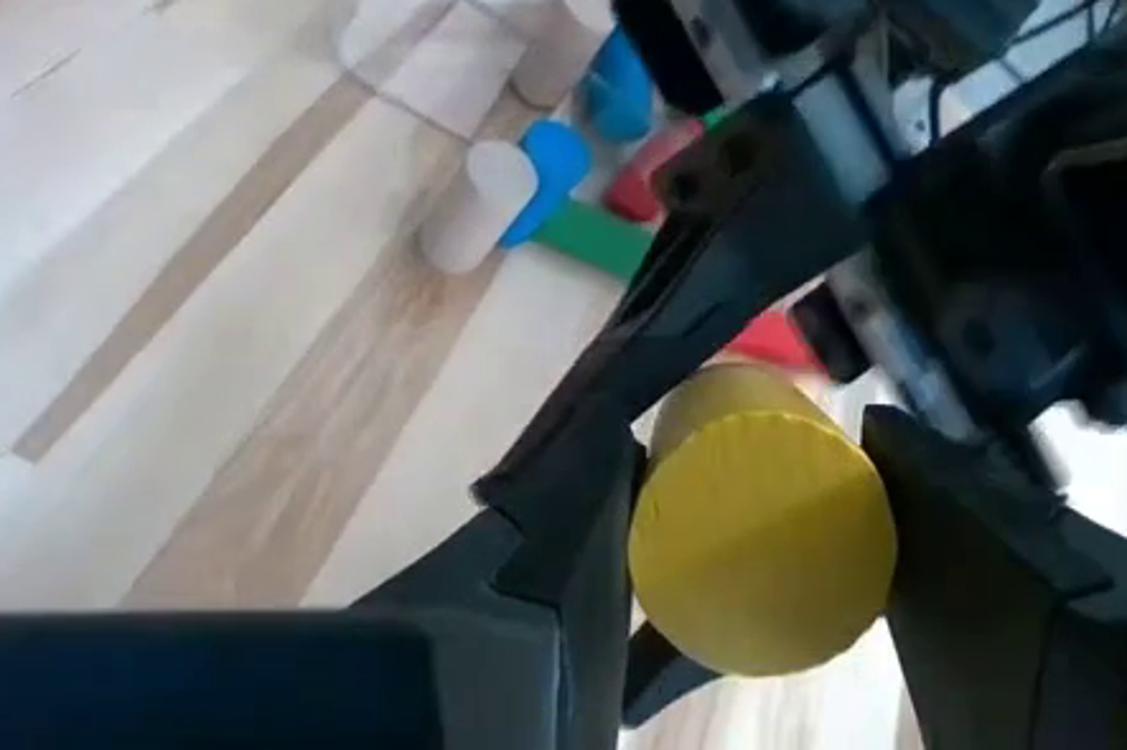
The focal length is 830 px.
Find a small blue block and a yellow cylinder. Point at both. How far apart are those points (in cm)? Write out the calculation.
Small blue block: pixel (555, 151), depth ≈ 33.9 cm
Yellow cylinder: pixel (759, 537), depth ≈ 9.3 cm
Offset in the image plane ≈ 10.5 cm
Depth offset = 33.9 - 9.3 = 24.6 cm
Distance = √(offset in the image plane² + depth offset²) = √(10.5² + 24.6²) = 26.7 cm
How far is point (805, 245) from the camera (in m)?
0.134
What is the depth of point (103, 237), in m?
0.288
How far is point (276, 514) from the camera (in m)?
0.280
